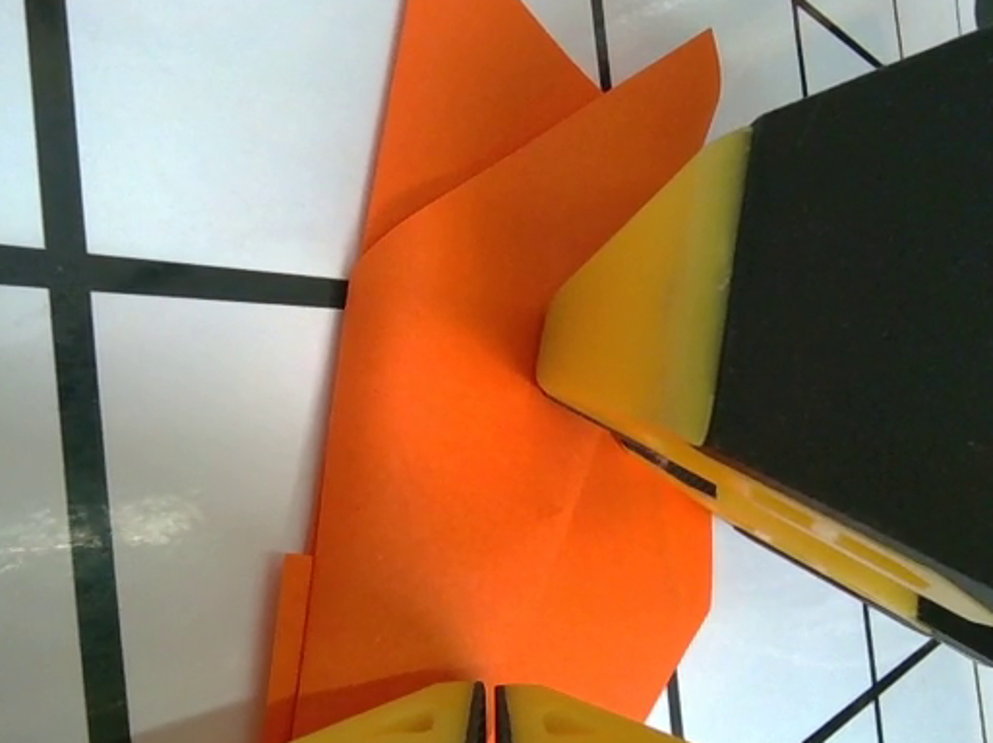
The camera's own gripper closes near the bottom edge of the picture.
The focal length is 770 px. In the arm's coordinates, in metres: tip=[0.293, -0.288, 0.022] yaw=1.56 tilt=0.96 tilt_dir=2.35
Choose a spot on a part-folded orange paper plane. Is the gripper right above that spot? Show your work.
Part-folded orange paper plane: at (498, 546)
Where the gripper would land: (419, 704)
Gap right in the image ≈ 0.011 m
Gap up in the image ≈ 0.021 m
Image right, in the arm's axes = (cos(yaw), sin(yaw)) = (cos(1.56), sin(1.56)) = (0.011, 1.000)
Image up, in the arm's axes = (-sin(yaw), cos(yaw)) = (-1.000, 0.011)
Move = gap right × image right + gap up × image up = 0.011 × (0.011, 1.000) + 0.021 × (-1.000, 0.011) = (-0.021, 0.011) m
New position = tip + move = (0.293, -0.288) + (-0.021, 0.011) = (0.272, -0.277) m
Distance to move = √((-0.021)² + 0.011²) = 0.024 m
Lined up (within 0.02 m)? 0.024 ≥ 0.02, so no
